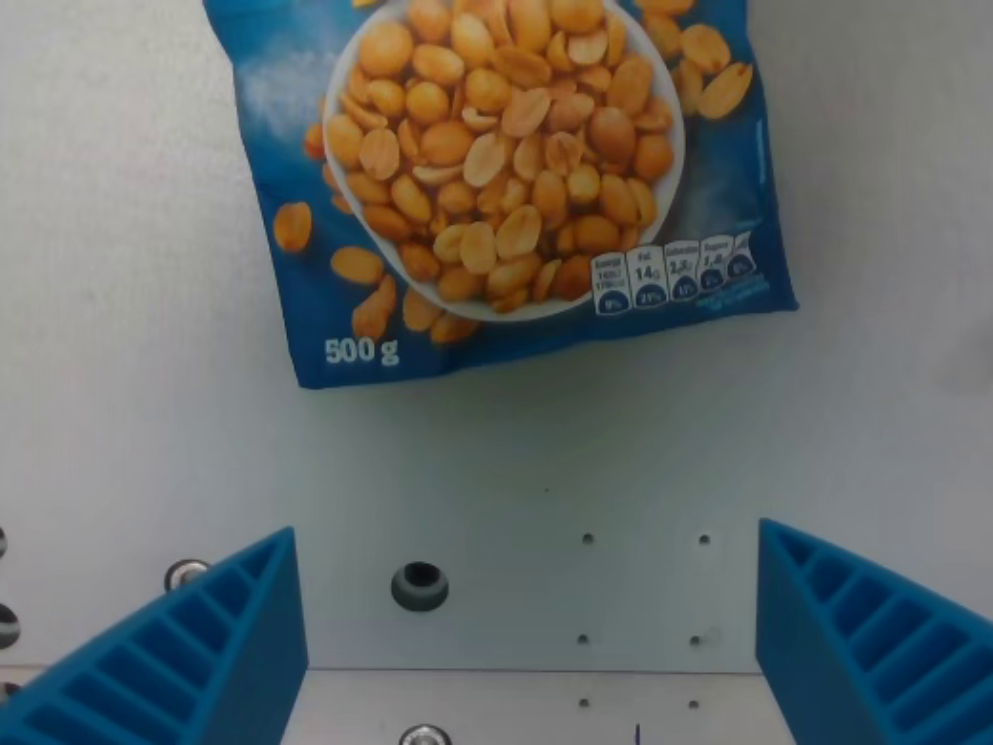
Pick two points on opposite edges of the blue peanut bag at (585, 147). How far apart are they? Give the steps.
Real size: about 13.1 cm
Opposite edges: (258, 197), (764, 121)
Apparent size = sqrt((764 - 258)^2 + (197 - 121)^2) = 512 px
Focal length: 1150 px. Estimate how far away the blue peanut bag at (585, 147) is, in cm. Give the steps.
Depth = focal length * real size / apparent size = 1150 * 13.1 / 512 = 29.4 cm
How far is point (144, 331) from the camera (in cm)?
33.1
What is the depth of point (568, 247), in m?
0.298
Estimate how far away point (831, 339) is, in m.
0.334
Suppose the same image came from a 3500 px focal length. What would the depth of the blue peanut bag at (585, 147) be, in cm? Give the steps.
Depth = focal length * real size / apparent size = 3500 * 13.1 / 512 = 89.6 cm
